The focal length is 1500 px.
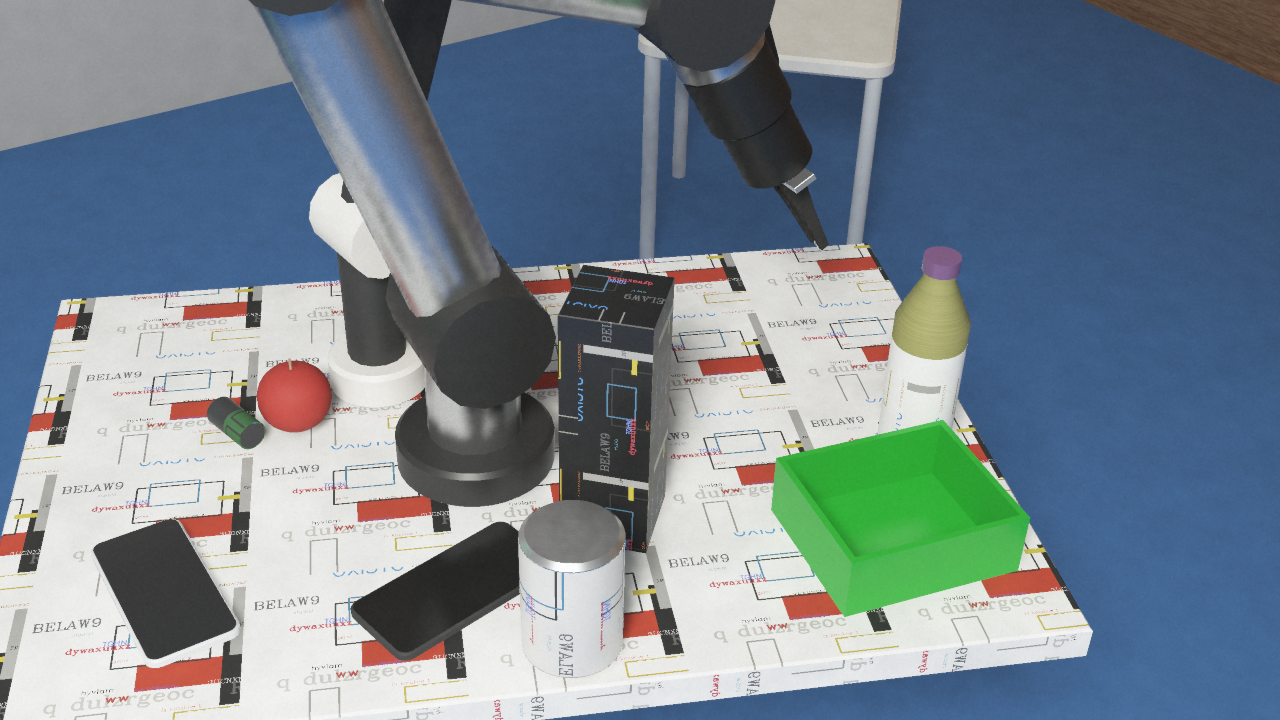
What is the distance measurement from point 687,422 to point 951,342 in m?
0.25

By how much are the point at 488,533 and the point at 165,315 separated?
0.46 meters

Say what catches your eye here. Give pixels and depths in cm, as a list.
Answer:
- battery [236,422]: 126.5 cm
- phone [443,593]: 112.7 cm

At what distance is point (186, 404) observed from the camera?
1.32m

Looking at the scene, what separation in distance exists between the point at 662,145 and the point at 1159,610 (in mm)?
1553

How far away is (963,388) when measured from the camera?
2.54 meters

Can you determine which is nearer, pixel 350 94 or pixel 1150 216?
pixel 350 94

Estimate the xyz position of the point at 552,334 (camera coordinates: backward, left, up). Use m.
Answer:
(-1.166, 0.068, 0.020)

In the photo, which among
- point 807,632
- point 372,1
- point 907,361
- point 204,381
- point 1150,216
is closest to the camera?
point 372,1

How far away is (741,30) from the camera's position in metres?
1.13

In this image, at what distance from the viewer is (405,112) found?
1.03 m

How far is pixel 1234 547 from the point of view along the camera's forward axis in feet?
7.32

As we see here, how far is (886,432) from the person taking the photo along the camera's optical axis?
126.7 centimetres

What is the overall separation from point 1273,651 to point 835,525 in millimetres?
1139

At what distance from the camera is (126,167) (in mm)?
3110

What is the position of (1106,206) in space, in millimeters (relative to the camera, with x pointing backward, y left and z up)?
(-3075, -954, 314)

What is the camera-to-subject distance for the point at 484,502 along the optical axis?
3.985 ft

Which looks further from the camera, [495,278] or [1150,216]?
[1150,216]
